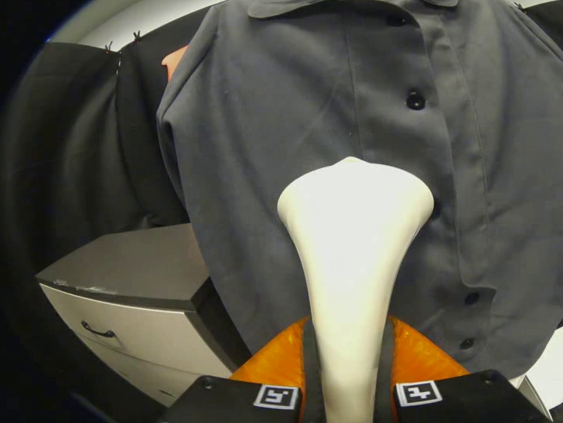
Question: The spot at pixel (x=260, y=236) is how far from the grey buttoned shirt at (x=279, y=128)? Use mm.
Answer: Somewhere around 107 mm.

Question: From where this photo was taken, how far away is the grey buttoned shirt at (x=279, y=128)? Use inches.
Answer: 7.8 in or so.

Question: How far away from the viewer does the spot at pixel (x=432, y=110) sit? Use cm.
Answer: That's 16.1 cm.

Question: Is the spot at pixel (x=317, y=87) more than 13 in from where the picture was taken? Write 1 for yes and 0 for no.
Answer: 0

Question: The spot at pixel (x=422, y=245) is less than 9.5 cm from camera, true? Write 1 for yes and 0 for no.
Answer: 0

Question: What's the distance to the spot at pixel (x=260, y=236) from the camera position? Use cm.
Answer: The camera is 22.0 cm from the spot at pixel (x=260, y=236).

